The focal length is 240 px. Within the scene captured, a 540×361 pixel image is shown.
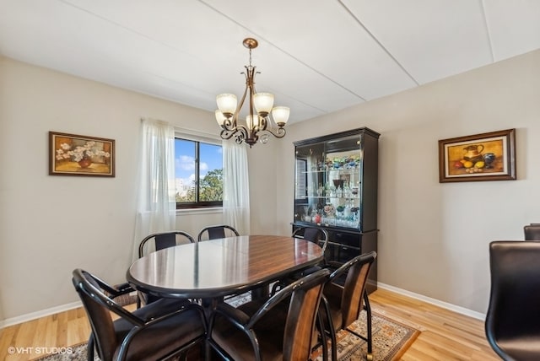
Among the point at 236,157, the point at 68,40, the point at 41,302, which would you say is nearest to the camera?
the point at 68,40

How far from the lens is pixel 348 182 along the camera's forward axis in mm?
3307

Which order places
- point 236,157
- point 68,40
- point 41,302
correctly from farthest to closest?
point 236,157
point 41,302
point 68,40

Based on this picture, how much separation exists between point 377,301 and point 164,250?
2406mm

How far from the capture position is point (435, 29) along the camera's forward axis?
6.06ft

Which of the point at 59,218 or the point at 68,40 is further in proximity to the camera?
the point at 59,218

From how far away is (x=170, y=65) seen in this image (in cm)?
238

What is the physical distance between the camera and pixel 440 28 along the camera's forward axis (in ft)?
6.03

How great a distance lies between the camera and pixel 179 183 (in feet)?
11.4

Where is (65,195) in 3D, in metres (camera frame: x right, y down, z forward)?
(-2.18, 0.16, 2.53)

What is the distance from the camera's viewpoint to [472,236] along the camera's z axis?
2.44 m

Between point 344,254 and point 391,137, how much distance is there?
1.65 m

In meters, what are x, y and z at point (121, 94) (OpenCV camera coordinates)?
(-1.82, -1.06, 2.90)

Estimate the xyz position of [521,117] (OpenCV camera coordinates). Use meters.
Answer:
(2.32, -0.58, 2.19)

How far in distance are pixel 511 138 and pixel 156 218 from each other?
390 cm

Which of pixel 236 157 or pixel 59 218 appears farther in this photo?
pixel 236 157

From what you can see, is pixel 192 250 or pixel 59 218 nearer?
pixel 192 250

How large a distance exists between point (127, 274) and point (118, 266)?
164 cm

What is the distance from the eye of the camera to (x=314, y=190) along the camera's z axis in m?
3.79

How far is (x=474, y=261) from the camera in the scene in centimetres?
241

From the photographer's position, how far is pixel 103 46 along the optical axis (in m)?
2.07

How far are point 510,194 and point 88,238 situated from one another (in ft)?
14.3

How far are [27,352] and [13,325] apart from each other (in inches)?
24.4
